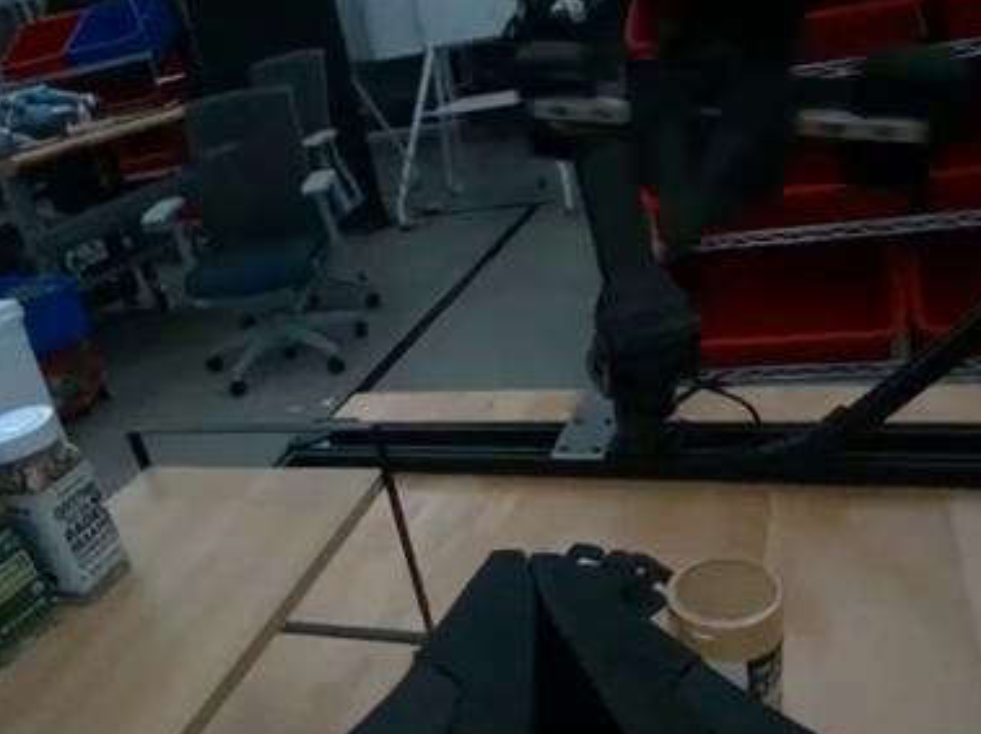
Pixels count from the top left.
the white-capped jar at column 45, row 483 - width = 4.8 centimetres.
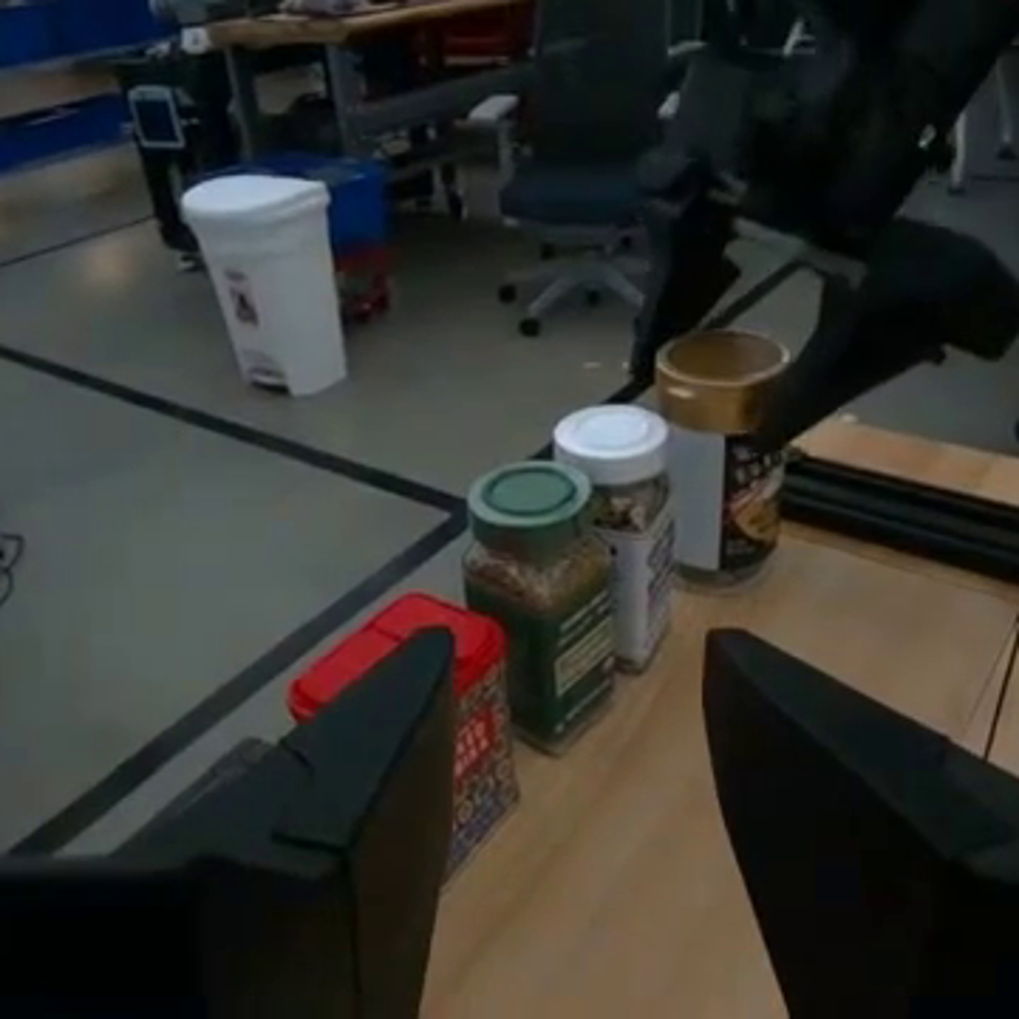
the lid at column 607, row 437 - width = 4.0 centimetres.
